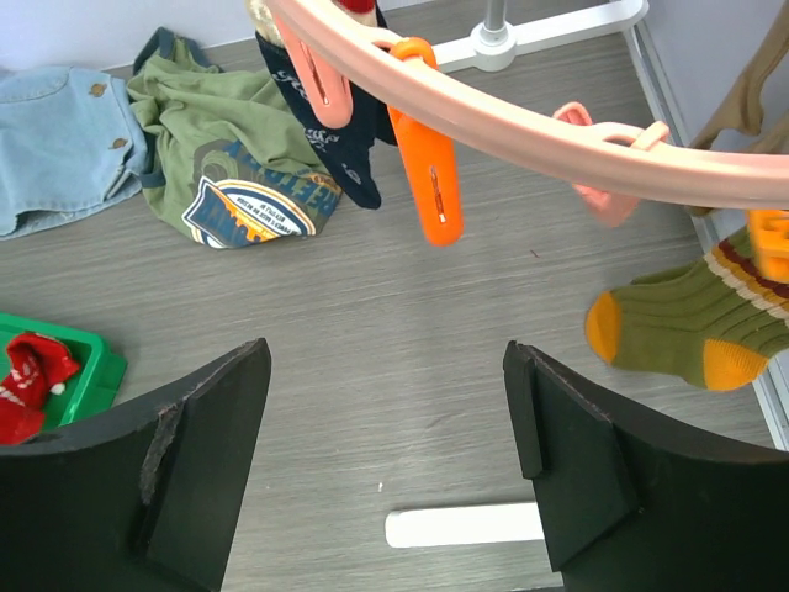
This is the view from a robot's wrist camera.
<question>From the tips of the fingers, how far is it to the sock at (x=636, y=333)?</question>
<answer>around 0.341 metres</answer>
